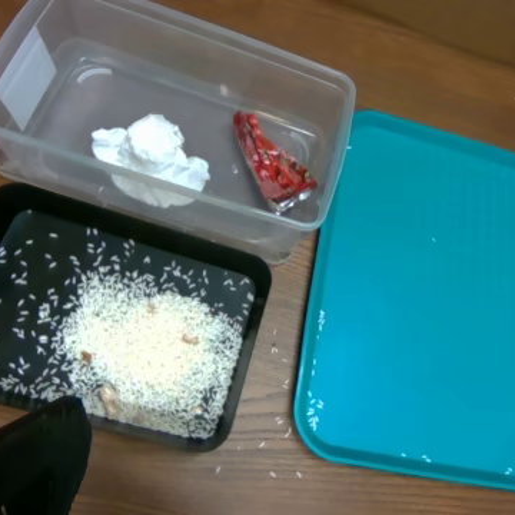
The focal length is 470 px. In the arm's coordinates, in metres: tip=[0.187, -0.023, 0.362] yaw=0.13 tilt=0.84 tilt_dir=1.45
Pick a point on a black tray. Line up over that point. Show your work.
Black tray: pixel (17, 199)
Where the gripper would land: (204, 426)
Gap right in the image ≈ -0.192 m
Gap up in the image ≈ 0.199 m
Image right, in the arm's axes = (cos(yaw), sin(yaw)) = (cos(0.13), sin(0.13)) = (0.992, 0.130)
Image up, in the arm's axes = (-sin(yaw), cos(yaw)) = (-0.130, 0.992)
Move = gap right * image right + gap up * image up = -0.192 * (0.992, 0.130) + 0.199 * (-0.130, 0.992) = (-0.216, 0.172) m
Target = tip + move = (0.187, -0.023) + (-0.216, 0.172) = (-0.029, 0.149) m
Distance to move = sqrt((-0.216)^2 + 0.172^2) = 0.276 m
Lined up to begin with (within 0.02 m)? 0.276 >= 0.02, so no
